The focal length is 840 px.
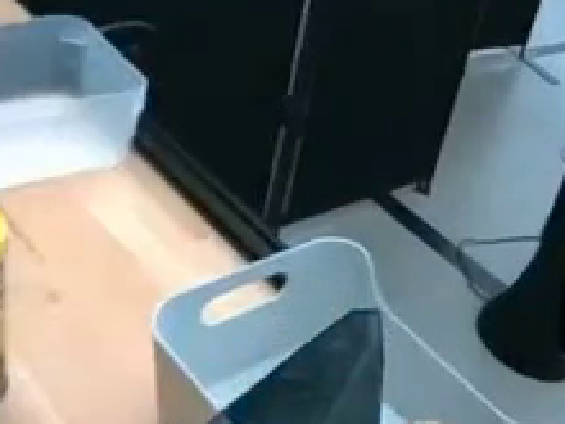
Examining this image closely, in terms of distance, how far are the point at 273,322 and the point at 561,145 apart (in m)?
2.354

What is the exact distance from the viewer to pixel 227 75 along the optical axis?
1.632 meters

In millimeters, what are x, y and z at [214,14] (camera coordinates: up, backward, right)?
(357, -1533, -116)

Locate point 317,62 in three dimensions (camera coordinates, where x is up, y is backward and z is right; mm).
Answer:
(310, -1739, 77)

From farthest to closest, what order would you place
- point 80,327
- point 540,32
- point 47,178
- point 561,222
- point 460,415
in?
point 540,32, point 561,222, point 47,178, point 80,327, point 460,415

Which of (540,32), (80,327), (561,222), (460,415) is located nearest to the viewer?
(460,415)

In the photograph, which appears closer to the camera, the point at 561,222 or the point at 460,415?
the point at 460,415

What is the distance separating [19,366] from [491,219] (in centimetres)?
186.6

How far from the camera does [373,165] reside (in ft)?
6.799

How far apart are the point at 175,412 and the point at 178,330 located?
0.042 metres

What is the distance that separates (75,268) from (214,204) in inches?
4.16

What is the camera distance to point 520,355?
174.9 cm

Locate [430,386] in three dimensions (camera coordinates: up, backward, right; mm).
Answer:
(-97, -462, 83)

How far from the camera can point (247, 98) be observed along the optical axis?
1693 mm

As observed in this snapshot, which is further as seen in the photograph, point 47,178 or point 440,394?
point 47,178

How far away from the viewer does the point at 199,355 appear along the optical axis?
1.523 ft

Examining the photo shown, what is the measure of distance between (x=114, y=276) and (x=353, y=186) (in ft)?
5.070

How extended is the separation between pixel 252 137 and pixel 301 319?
1.282 metres

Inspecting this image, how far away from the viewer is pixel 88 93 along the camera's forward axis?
69.2 cm

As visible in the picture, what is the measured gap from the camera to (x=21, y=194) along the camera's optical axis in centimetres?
61.1

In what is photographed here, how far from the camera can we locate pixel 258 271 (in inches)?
18.22

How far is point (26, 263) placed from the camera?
0.554m

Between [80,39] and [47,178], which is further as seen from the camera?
[80,39]
